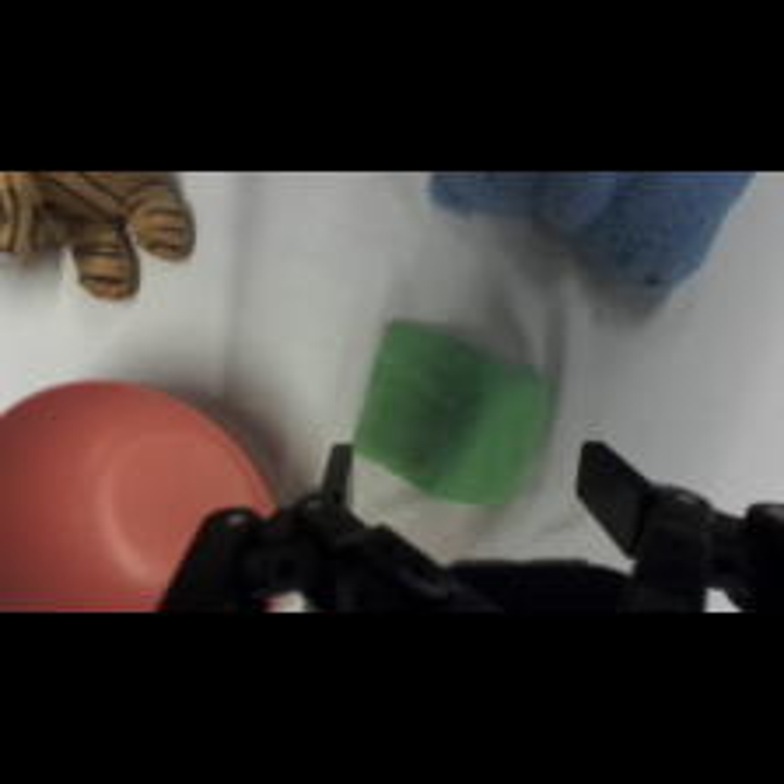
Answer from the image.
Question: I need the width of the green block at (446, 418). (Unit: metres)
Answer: 0.089

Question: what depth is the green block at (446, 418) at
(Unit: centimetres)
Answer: 20.4

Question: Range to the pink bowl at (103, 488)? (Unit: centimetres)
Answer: 26.8

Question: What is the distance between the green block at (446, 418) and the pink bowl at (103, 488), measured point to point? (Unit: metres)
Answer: 0.223

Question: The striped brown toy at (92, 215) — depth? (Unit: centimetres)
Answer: 23.3

